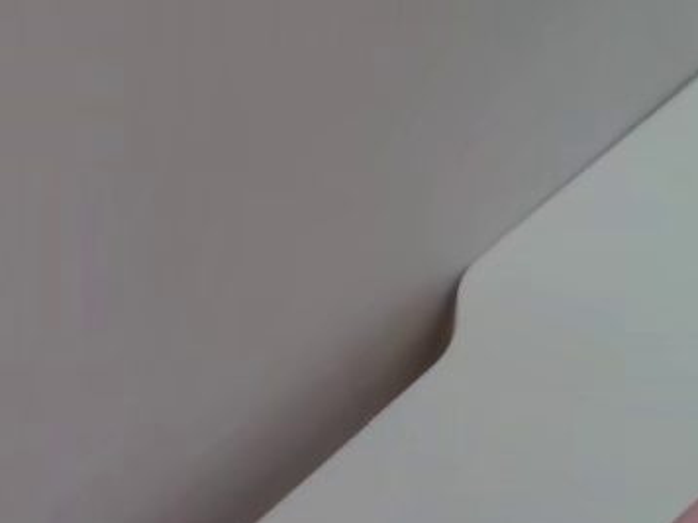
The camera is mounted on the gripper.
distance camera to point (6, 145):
26.8 centimeters
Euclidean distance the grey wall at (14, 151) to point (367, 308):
21.1 centimeters
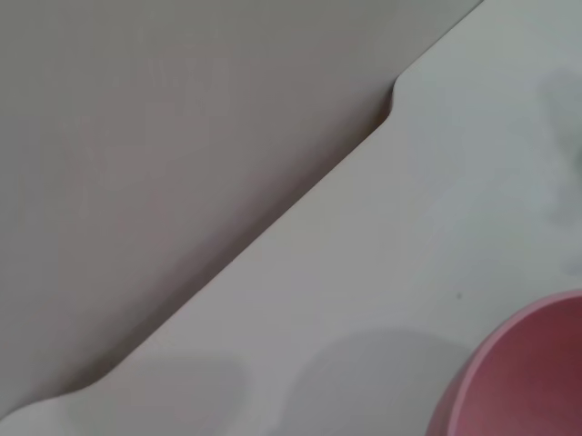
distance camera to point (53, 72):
22.1 centimeters
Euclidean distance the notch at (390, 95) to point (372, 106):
3.0 centimeters
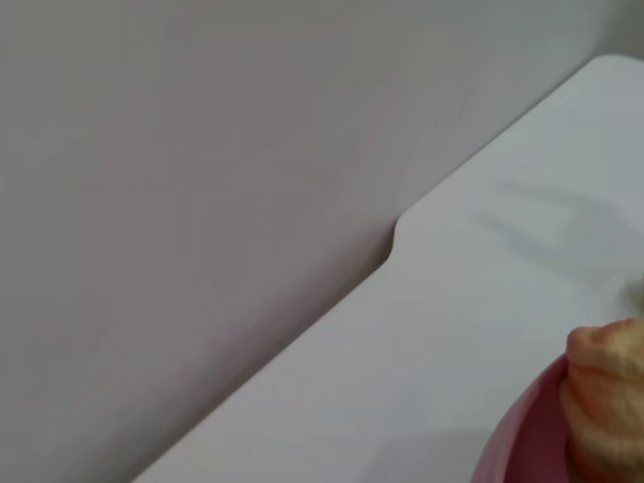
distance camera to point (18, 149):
22.9 centimeters
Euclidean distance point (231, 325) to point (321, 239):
8.6 centimeters
